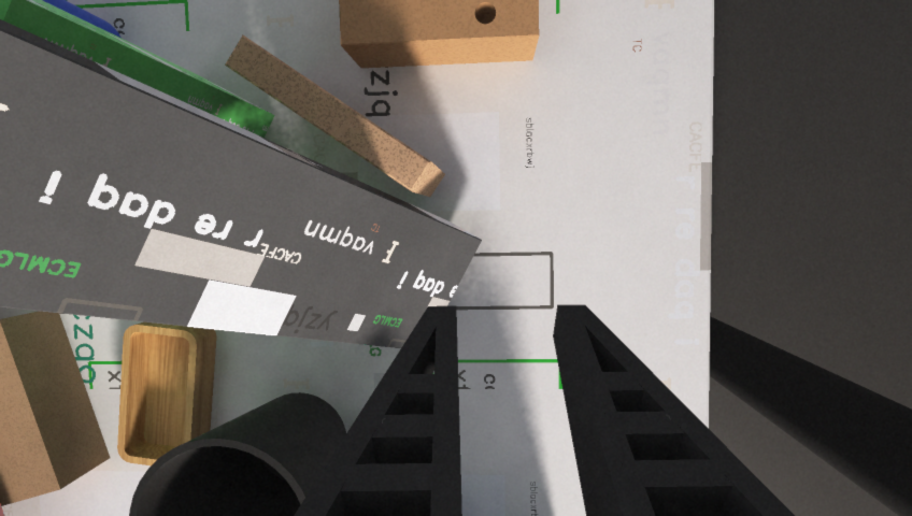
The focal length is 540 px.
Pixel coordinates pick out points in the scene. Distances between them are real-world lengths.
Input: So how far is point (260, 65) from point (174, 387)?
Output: Approximately 186 mm
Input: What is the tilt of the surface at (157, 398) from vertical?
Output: Approximately 90 degrees
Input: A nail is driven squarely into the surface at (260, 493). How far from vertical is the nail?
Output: Approximately 83 degrees
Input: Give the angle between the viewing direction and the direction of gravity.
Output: Approximately 6 degrees
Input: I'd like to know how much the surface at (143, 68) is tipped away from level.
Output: Approximately 90 degrees
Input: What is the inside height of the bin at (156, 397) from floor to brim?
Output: Approximately 16 mm
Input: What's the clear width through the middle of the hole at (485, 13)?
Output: Approximately 9 mm
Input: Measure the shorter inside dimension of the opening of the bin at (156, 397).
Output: Approximately 32 mm
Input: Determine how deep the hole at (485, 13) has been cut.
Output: Approximately 12 mm
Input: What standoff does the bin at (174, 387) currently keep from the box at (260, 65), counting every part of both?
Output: Approximately 126 mm
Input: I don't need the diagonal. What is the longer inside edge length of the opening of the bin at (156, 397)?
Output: Approximately 67 mm
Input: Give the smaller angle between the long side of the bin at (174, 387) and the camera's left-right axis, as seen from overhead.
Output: Approximately 84 degrees
